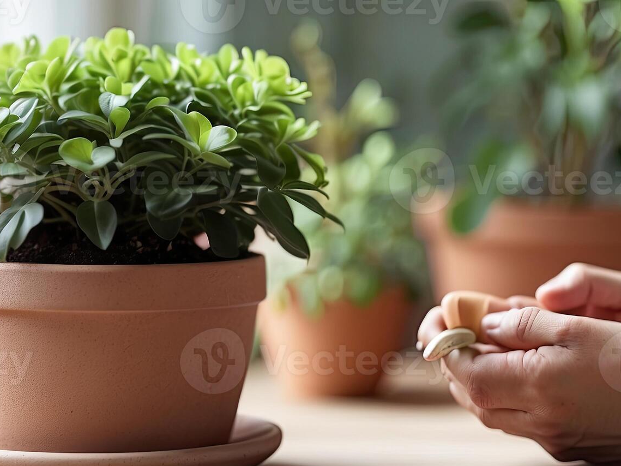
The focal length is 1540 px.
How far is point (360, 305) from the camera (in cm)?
109.7
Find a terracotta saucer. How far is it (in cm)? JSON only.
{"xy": [100, 464], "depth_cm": 71.4}
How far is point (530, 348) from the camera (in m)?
0.788
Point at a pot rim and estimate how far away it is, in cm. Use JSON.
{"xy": [98, 286], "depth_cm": 71.1}
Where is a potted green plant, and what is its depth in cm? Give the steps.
Pixel: (105, 235)
Edges: (22, 450), (182, 45)
Size in pixels = √((182 − 22)² + (450 − 45)²) = 435 px
Actual size ≈ 20.8 cm
Depth = focal length × actual size / size in pixels = 1540 × 20.8 / 435 = 73.6 cm
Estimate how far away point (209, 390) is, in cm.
75.1
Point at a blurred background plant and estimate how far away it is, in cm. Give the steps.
Pixel: (350, 196)
Edges: (312, 19), (356, 305)
Size in pixels = √((356 − 312)² + (305 − 19)²) = 289 px
Actual size ≈ 21.5 cm
Depth = focal length × actual size / size in pixels = 1540 × 21.5 / 289 = 114.6 cm
